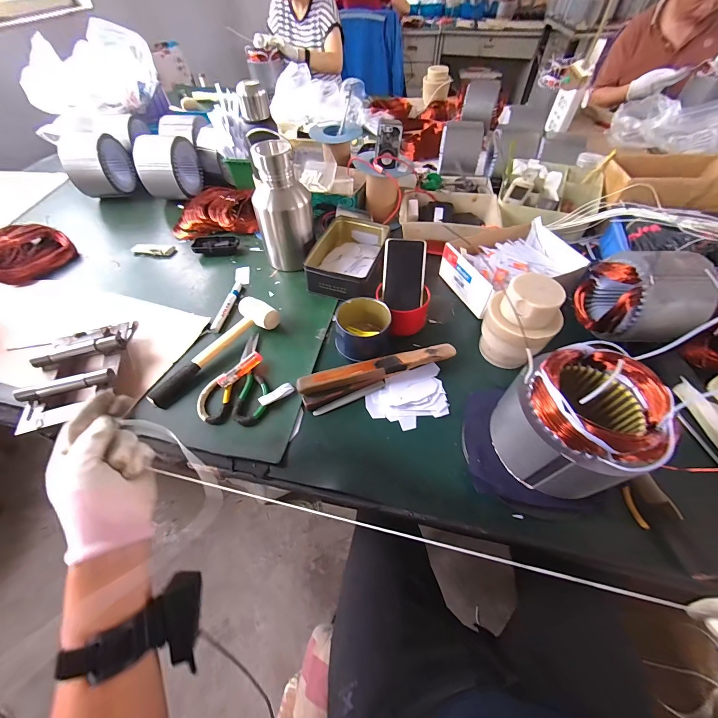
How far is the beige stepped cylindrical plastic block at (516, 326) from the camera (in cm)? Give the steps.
Edges: (521, 273), (520, 367)
Physical size ≈ 15.5 cm
Apparent size = √((521 − 520)² + (367 − 273)²) = 94 px
Focal length ≈ 310 px
Distance = focal length × physical size / apparent size = 310 × 15.5 / 94 = 51.1 cm
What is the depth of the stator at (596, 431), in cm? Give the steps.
Edges: (489, 422), (677, 422)
Physical size ≈ 22.6 cm
Apparent size = 677 − 489 = 188 px
Distance = focal length × physical size / apparent size = 310 × 22.6 / 188 = 37.3 cm
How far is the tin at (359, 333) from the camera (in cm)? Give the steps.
Edges: (361, 297), (361, 361)
Physical size ≈ 11.6 cm
Apparent size = 361 − 297 = 64 px
Distance = focal length × physical size / apparent size = 310 × 11.6 / 64 = 56.2 cm
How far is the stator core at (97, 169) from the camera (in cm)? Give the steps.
Edges: (60, 164), (133, 164)
Physical size ≈ 21.2 cm
Apparent size = 133 − 60 = 73 px
Distance = focal length × physical size / apparent size = 310 × 21.2 / 73 = 90.0 cm
